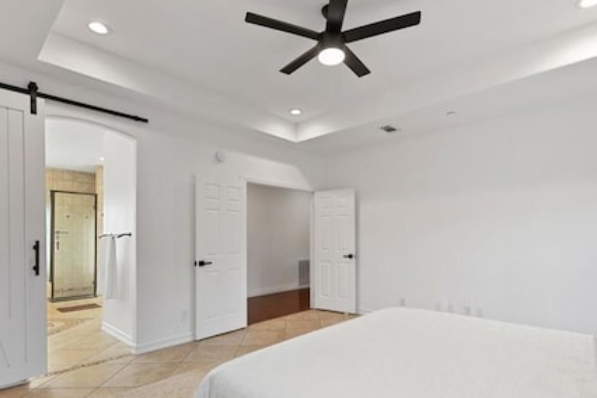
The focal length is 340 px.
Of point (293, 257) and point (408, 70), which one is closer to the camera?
point (408, 70)

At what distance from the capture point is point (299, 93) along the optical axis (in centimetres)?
409

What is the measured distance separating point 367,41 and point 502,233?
8.50 feet

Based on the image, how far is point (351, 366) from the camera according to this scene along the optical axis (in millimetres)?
1478

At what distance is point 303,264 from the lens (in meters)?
7.92

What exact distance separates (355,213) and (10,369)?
422 centimetres

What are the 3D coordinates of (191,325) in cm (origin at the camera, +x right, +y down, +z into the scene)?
(-126, 151, 392)

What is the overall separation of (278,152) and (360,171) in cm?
129

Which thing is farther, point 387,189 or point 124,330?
point 387,189

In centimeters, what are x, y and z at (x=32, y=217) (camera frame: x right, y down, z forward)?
(-222, 18, 293)

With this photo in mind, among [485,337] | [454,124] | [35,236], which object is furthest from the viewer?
[454,124]

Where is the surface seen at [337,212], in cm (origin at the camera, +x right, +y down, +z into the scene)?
(61, 24, 536)

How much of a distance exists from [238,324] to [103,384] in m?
1.83

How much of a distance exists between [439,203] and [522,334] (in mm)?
2639

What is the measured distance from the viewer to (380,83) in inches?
151

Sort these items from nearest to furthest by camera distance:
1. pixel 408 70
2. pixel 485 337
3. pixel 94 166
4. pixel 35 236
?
pixel 485 337, pixel 35 236, pixel 408 70, pixel 94 166

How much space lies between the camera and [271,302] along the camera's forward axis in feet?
20.5

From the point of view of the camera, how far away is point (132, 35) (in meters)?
3.02

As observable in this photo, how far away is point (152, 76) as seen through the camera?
142 inches

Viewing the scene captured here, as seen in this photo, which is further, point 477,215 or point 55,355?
point 477,215

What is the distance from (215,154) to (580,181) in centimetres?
401

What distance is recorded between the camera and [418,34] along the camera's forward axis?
116 inches

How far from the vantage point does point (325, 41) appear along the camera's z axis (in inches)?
98.4
